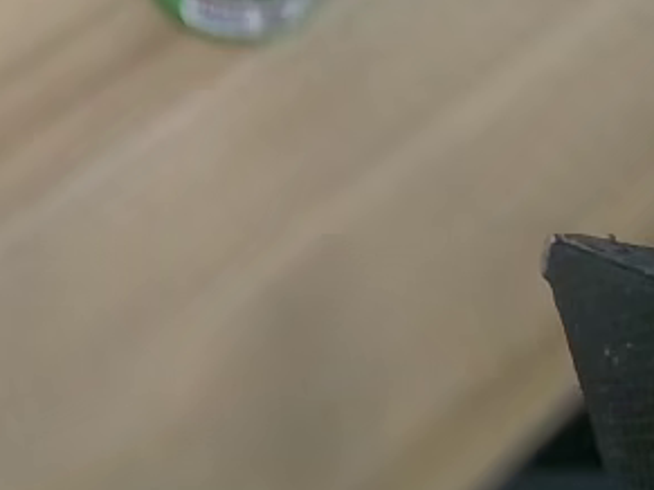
the depth at point (x=603, y=284)? Answer in a sentence. The depth is 99 millimetres.
the depth at point (x=219, y=95)? Answer in a sentence. The depth is 199 millimetres.
the depth at point (x=84, y=135)? Answer in a sentence. The depth is 190 millimetres.
the depth at point (x=93, y=147)? Answer in a sentence. The depth is 190 millimetres.
the depth at point (x=443, y=243)? Answer in a sentence. The depth is 194 millimetres.
the depth at point (x=241, y=86)? Answer in a sentence. The depth is 201 millimetres.
i need the depth for point (x=100, y=111)
Tell me briefly. Roughly 193 millimetres.
